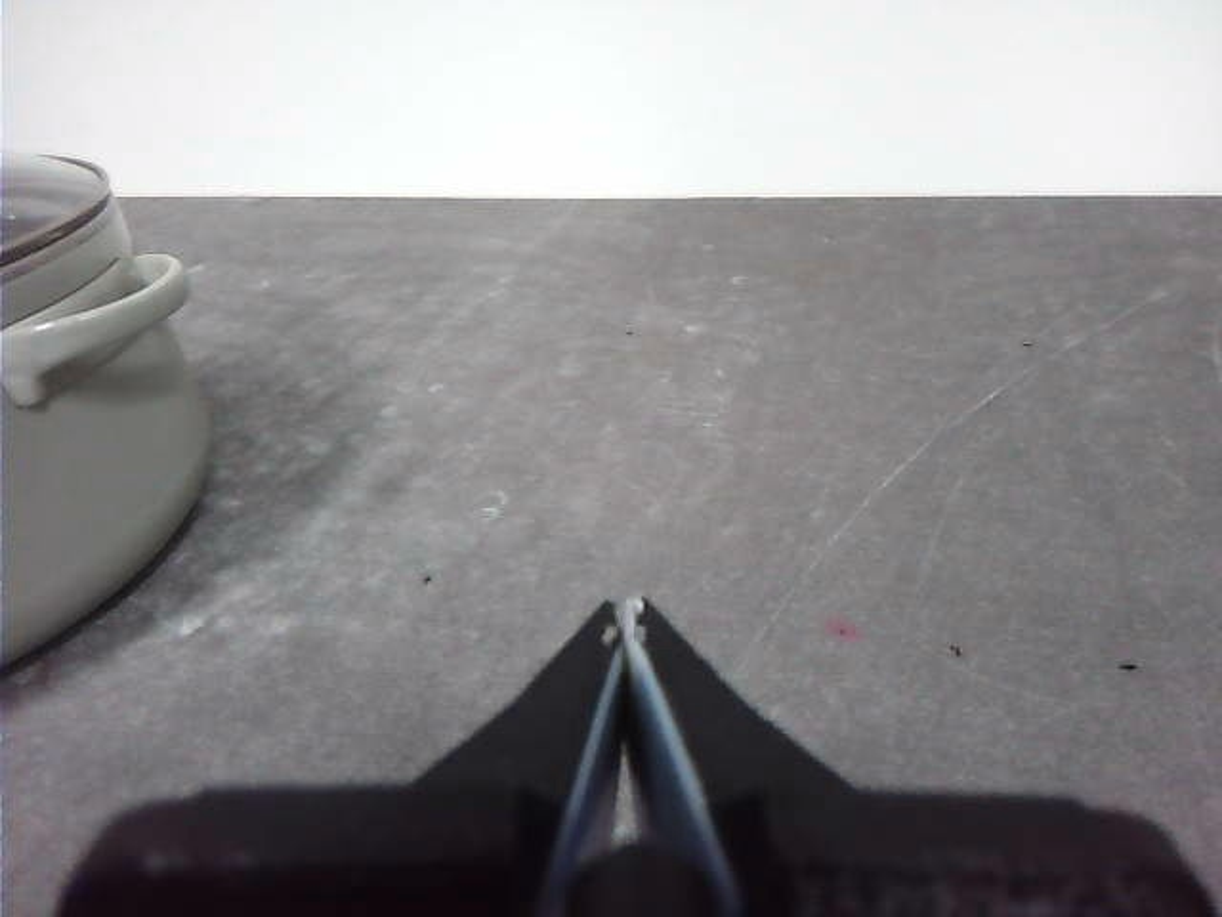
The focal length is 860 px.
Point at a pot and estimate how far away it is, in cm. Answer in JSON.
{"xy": [79, 438], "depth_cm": 28.8}
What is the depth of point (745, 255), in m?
0.625
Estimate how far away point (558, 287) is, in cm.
59.3
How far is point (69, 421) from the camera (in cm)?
28.4
